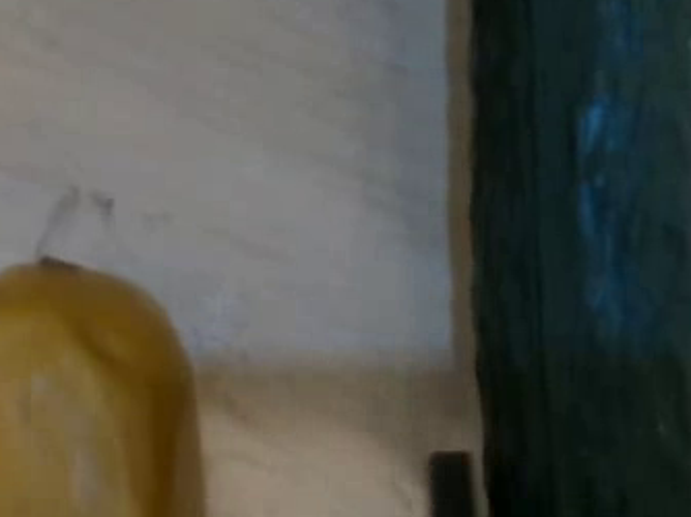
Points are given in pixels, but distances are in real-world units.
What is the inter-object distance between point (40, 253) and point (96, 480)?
0.07 meters

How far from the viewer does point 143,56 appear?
0.827ft

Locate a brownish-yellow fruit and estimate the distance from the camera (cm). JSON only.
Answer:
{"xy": [25, 509], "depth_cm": 18.5}

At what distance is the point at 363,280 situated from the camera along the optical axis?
9.45 inches

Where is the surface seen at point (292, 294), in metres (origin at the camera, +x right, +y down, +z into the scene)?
(-0.010, 0.007, 0.241)

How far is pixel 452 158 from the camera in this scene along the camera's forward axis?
24.1cm

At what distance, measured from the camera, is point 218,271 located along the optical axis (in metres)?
0.24

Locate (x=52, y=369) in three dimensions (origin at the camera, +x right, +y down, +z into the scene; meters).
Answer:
(-0.044, 0.017, 0.189)

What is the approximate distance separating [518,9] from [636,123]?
2.4 cm

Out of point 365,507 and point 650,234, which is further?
point 365,507

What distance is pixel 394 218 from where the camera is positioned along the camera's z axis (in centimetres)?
24.1

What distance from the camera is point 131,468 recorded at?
18.9 cm

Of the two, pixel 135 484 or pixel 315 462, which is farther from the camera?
pixel 315 462

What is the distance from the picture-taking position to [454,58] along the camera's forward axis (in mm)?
244

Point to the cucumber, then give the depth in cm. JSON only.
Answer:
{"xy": [592, 218], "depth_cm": 17.4}

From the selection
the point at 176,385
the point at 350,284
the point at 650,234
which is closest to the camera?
the point at 650,234

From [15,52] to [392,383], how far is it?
3.96 inches

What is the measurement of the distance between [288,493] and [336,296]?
0.126ft

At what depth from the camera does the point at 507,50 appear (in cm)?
18.2
